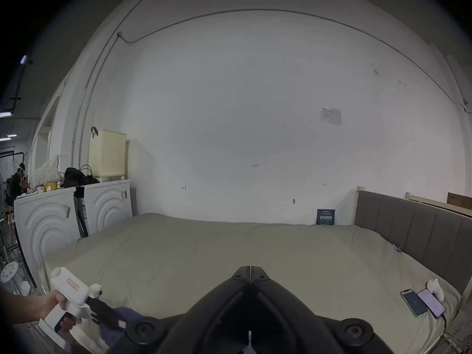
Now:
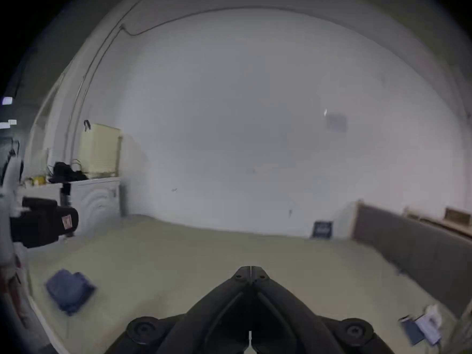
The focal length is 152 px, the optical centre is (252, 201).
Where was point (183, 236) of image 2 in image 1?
[194, 229]
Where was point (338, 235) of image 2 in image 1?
[340, 221]
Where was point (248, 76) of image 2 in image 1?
[245, 77]
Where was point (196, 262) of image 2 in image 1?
[209, 249]
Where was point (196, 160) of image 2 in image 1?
[203, 158]
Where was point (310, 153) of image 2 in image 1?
[309, 145]
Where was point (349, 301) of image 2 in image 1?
[350, 277]
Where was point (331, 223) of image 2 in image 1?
[333, 211]
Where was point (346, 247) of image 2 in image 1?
[348, 233]
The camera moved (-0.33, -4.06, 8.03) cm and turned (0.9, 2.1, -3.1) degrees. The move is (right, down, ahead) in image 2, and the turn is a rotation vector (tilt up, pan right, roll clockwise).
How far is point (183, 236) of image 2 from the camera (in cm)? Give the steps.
Match in image 1: (194, 229)
Lens distortion: too large to triangulate
Depth by eye ≈ 90.1 cm
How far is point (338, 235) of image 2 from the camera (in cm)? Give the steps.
Match in image 1: (340, 221)
Lens distortion: too large to triangulate
Depth by eye ≈ 118.1 cm
